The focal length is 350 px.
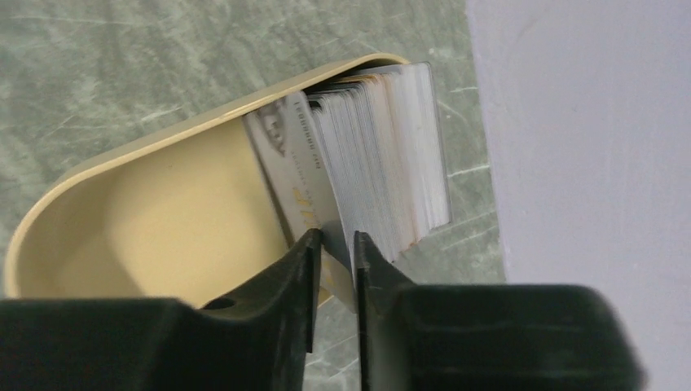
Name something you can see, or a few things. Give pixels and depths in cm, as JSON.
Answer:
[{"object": "tan tray", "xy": [163, 220], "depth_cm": 15.9}, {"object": "credit cards", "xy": [391, 155], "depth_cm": 15.4}]

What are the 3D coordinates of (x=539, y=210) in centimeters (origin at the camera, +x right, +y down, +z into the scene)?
(15.8, 1.4, 29.5)

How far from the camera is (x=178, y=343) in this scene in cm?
3.4

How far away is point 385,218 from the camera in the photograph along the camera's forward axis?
159mm

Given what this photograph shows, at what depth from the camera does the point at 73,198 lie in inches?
5.36

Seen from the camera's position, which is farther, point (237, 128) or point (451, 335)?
point (237, 128)

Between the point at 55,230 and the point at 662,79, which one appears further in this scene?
the point at 662,79

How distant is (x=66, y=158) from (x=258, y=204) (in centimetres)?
8.1

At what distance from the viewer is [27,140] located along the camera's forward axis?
0.430 ft

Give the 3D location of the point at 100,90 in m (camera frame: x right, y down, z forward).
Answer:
(-0.101, -0.042, 0.141)

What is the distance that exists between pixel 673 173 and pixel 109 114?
29.8 cm

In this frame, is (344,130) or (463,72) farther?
(463,72)

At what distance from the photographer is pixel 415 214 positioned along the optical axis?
0.171m

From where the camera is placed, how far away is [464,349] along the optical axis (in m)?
0.030

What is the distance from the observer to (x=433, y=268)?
289 millimetres

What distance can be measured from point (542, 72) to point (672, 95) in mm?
72

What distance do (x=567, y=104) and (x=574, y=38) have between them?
0.042 metres

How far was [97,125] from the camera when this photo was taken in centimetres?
14.2
